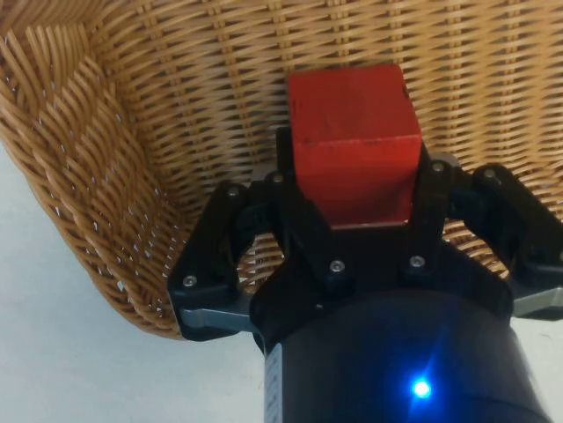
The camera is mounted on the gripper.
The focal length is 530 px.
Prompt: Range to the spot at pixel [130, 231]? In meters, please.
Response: 0.257

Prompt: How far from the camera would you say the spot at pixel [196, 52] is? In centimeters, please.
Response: 23.6

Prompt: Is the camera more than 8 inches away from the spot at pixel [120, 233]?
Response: Yes.

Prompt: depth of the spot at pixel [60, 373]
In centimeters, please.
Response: 40.5

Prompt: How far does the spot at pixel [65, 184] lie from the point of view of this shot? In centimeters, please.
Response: 21.6

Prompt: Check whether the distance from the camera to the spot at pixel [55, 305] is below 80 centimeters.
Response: Yes.

